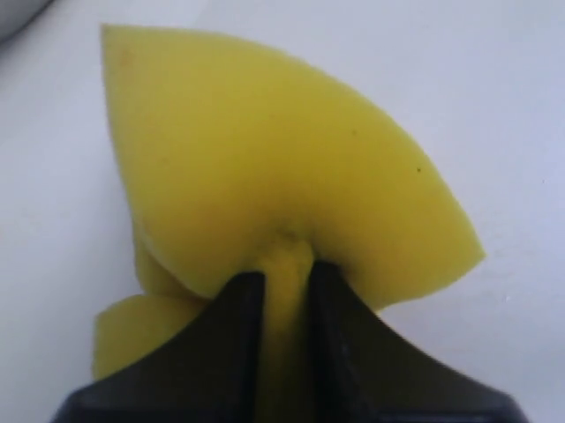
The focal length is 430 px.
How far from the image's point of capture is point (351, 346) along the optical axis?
74 millimetres

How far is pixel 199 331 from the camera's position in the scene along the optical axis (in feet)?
0.26

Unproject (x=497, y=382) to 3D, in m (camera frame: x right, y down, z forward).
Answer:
(0.061, 0.053, 0.125)

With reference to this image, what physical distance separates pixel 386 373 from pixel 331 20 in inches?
4.65

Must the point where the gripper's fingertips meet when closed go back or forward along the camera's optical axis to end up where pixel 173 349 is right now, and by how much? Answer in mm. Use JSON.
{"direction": "back", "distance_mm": 48}

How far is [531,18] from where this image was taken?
0.13 m

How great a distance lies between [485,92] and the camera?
0.432ft

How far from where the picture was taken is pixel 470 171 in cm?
13.1

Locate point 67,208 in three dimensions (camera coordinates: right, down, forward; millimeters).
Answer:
(-81, 5, 166)

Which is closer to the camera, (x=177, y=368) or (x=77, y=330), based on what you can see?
(x=177, y=368)

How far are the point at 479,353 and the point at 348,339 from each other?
7.1 cm

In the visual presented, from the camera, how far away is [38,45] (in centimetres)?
17.3

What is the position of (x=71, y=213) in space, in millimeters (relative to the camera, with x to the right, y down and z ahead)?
(-79, 7, 165)

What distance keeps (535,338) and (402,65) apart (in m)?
0.09

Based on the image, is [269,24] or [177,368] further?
[269,24]

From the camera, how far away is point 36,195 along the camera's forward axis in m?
0.17

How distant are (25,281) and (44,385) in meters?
0.04

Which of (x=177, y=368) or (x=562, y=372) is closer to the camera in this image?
(x=177, y=368)

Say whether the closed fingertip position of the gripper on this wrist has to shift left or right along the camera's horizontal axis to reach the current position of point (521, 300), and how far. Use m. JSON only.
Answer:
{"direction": "right", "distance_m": 0.067}

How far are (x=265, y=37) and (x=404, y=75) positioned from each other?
1.94 inches

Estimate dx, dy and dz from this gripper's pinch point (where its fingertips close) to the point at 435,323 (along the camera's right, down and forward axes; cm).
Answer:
(4.4, 0.5, 1.1)

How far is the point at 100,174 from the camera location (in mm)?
164

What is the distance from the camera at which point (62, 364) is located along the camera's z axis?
0.526 ft

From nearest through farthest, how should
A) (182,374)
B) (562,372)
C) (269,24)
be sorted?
(182,374) < (562,372) < (269,24)

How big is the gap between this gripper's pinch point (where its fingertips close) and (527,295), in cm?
6.9

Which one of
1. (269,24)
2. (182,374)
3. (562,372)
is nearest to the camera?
(182,374)

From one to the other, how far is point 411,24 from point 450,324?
0.307ft
